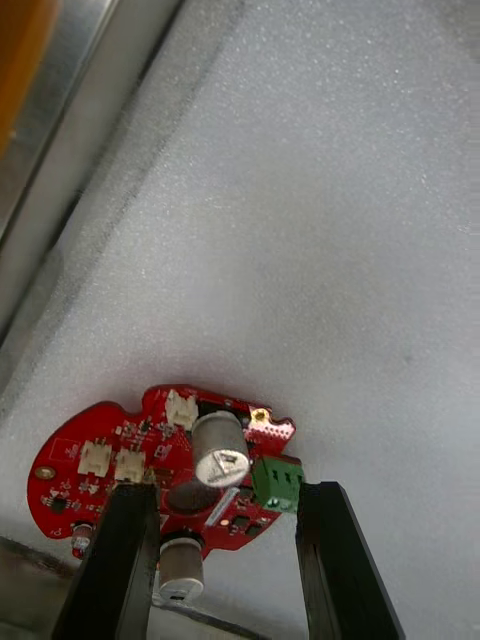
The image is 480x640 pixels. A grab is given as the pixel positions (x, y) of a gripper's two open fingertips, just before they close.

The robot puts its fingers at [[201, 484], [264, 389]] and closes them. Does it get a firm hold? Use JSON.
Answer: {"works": true}

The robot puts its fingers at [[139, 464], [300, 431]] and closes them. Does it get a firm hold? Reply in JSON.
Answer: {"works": true}

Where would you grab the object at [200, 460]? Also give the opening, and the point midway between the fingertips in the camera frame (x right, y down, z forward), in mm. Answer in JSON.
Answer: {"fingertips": [[184, 475], [226, 390]], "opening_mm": 37, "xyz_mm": [-8, 37, 116]}

